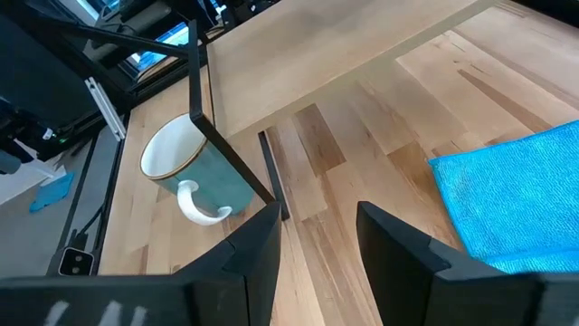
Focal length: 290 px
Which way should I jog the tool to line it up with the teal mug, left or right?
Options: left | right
left
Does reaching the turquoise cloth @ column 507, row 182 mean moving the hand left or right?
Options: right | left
right
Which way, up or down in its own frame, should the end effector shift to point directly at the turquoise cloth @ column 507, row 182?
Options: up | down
down
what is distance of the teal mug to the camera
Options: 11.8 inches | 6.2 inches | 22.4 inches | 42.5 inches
11.8 inches
